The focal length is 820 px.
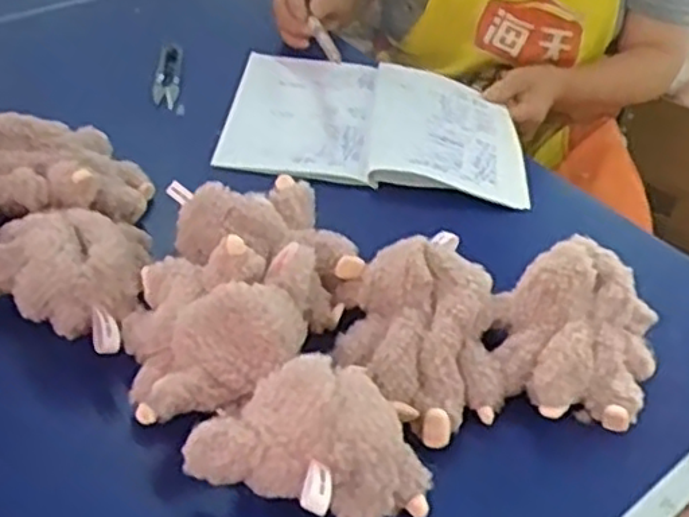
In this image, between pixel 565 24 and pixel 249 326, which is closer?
pixel 249 326

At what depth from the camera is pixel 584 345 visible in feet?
1.685

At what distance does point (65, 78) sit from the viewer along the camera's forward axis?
3.208 ft

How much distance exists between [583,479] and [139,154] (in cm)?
91.5

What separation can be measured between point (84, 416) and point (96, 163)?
199 mm

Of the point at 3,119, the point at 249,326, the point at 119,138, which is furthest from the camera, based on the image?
the point at 119,138

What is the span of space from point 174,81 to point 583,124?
50.1 cm

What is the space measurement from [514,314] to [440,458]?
0.361 feet

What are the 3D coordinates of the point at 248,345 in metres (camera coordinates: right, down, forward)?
(-0.055, 0.049, 0.462)

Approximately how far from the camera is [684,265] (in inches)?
26.56

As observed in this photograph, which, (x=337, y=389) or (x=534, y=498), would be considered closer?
(x=337, y=389)

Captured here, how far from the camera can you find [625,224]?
716 millimetres

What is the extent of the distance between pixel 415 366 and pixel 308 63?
0.420 m

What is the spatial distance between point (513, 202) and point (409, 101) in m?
0.159

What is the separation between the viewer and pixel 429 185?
68.7 centimetres

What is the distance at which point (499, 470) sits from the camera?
49.5 centimetres

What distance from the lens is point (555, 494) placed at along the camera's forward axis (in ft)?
1.595

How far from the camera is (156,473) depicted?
0.476 m

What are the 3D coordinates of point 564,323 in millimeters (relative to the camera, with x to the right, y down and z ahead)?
(139, 41, 524)

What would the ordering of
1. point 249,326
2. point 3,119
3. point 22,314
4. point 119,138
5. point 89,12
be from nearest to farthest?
point 249,326
point 22,314
point 3,119
point 89,12
point 119,138

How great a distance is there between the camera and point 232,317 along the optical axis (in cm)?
46.3

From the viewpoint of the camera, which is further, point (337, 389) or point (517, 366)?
point (517, 366)

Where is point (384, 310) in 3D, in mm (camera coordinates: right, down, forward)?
(26, 34, 530)
